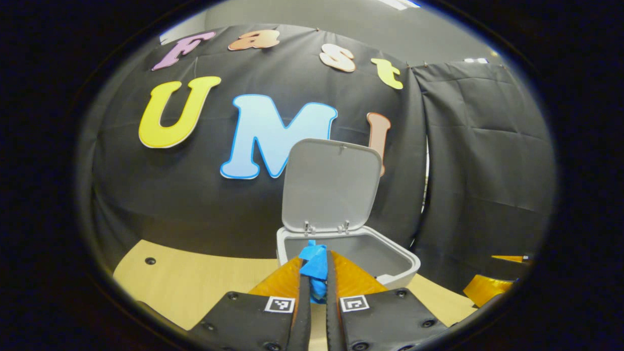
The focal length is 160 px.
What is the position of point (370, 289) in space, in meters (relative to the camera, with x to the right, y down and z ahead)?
(0.034, 0.077, 0.069)

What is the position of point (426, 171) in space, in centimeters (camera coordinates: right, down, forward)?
(67.6, -3.4, 78.7)

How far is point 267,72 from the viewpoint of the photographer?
530 mm

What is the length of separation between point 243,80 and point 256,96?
0.110 m

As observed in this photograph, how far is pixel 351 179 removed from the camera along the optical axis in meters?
0.345

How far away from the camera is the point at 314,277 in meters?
0.089

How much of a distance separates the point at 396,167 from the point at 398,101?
0.503m

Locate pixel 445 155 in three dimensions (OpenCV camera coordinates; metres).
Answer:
(0.796, -0.149, 0.719)

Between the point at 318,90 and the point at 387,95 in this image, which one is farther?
the point at 387,95

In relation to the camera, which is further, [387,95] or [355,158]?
[387,95]

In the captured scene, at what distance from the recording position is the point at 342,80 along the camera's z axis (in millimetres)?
661

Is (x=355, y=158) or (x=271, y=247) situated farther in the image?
(x=271, y=247)

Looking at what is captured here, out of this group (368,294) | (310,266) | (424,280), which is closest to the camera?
(368,294)

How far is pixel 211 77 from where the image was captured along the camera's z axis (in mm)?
443

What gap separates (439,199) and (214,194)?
108.4 centimetres

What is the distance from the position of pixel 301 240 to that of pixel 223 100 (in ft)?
1.954

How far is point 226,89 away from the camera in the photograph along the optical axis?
1.574ft

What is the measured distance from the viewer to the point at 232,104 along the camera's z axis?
0.499 m

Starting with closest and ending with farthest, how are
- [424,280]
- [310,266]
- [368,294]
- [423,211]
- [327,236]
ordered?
[368,294]
[310,266]
[327,236]
[424,280]
[423,211]

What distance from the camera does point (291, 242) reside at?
30.4 centimetres

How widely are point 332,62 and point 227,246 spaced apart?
1.087 metres

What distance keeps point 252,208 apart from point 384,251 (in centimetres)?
45.9

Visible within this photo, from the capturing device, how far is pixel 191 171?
1.500 ft
